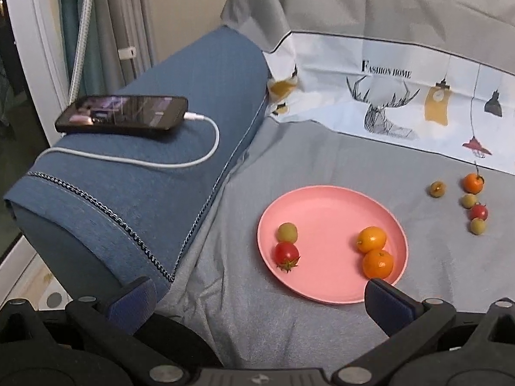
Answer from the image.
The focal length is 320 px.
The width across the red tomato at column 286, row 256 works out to 3 centimeters.
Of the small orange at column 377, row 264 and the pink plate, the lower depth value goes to the small orange.
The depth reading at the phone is 34 centimeters.
